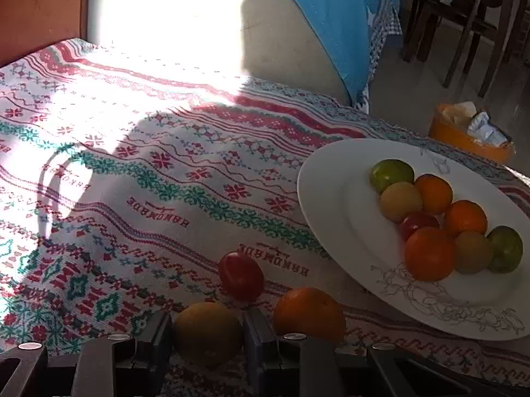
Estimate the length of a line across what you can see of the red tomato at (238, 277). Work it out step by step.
Physical size ≈ 2.0 cm
Endpoints: (221, 282), (261, 271)
Apparent size = √((261 − 221)² + (282 − 271)²) = 41 px
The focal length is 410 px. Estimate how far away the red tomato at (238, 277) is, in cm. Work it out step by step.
Depth = focal length × physical size / apparent size = 410 × 2.0 / 41 = 20.0 cm
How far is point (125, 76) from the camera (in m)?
0.37
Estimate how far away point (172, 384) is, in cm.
15.6
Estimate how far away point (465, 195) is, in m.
0.29
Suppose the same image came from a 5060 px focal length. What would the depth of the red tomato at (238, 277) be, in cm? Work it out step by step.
Depth = focal length × physical size / apparent size = 5060 × 2.0 / 41 = 246.8 cm
